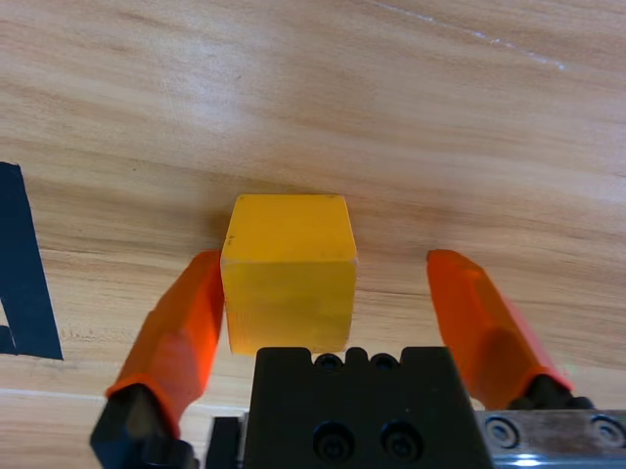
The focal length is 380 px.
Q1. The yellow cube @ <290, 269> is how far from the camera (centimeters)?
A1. 10.8 cm from the camera.

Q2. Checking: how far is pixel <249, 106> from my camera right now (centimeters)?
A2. Depth: 12.0 cm.

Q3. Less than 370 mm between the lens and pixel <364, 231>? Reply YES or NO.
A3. YES

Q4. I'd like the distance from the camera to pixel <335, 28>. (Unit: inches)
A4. Estimated at 4.3 in.

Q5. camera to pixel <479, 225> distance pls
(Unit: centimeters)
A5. It's roughly 15.0 cm from the lens.

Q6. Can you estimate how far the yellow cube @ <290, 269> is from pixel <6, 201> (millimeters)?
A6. ~109 mm

